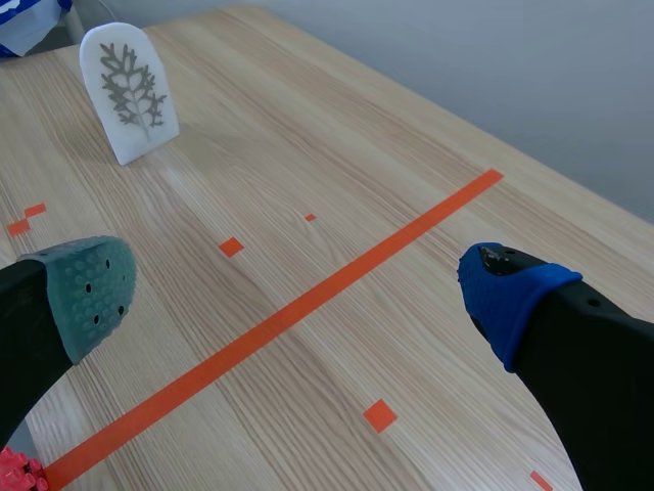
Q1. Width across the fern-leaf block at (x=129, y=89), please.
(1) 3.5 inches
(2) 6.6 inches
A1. 1

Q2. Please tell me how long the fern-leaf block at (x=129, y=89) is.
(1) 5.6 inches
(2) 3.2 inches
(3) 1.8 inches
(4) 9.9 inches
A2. 1

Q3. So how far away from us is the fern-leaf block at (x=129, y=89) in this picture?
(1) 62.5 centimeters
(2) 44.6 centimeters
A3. 2

